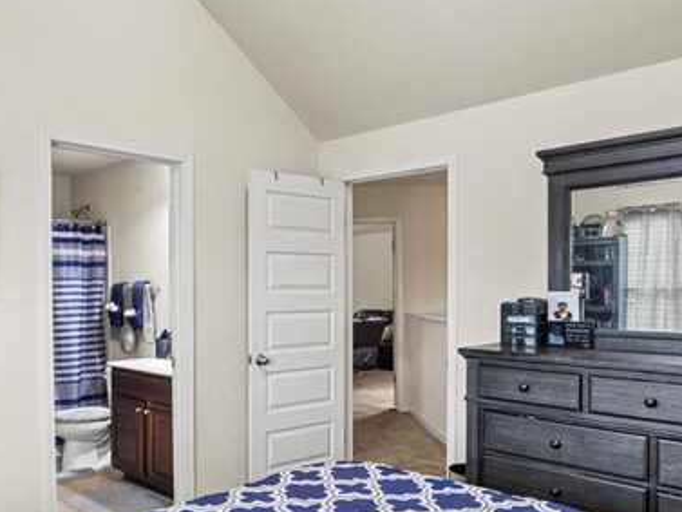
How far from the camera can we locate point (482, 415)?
116 inches

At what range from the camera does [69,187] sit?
584 cm

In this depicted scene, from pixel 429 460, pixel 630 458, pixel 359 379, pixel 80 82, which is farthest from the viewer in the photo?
pixel 359 379

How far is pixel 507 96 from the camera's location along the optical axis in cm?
354

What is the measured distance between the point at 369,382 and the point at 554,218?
5.63 metres

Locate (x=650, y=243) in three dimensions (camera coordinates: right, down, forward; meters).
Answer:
(1.36, -0.05, 3.10)

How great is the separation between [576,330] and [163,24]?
256 centimetres

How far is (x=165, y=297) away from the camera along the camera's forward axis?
4898 mm

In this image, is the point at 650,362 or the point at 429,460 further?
the point at 429,460

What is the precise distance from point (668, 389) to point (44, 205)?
2.62 m

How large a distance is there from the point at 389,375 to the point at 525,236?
607 centimetres

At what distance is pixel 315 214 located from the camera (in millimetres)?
4004

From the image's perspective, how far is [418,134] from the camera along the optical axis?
391cm

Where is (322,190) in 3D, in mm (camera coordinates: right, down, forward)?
(-122, -398, 4060)

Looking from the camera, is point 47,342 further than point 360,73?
No

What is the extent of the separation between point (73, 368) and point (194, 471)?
6.95 feet

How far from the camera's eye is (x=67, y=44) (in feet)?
9.71

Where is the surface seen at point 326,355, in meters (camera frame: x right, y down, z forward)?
(-0.10, 0.63, 4.06)

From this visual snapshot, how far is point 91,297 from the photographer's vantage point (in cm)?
518

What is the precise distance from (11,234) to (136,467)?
1919mm

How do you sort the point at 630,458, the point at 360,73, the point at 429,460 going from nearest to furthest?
the point at 630,458 < the point at 360,73 < the point at 429,460

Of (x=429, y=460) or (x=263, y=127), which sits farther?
(x=429, y=460)

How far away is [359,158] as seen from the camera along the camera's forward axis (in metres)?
4.18
